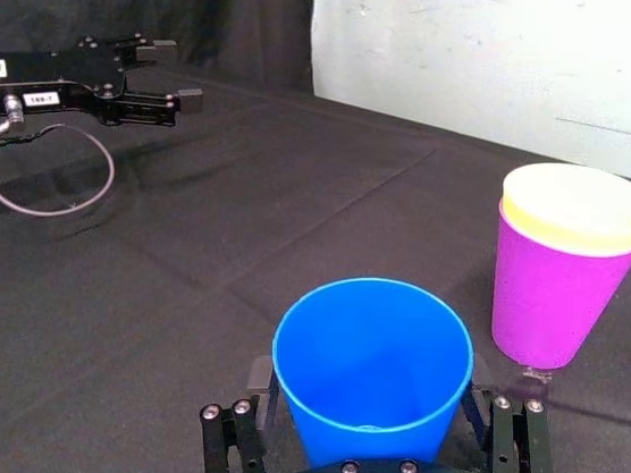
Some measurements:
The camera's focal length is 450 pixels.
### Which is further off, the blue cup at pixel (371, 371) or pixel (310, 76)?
Pixel (310, 76).

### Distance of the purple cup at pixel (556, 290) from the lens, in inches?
About 7.5 in.

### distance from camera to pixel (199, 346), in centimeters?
About 25.5 cm.

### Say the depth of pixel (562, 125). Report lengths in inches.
About 25.8 in.

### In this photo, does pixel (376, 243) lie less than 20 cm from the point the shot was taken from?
No.

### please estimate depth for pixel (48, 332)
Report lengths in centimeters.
About 26.9 cm.

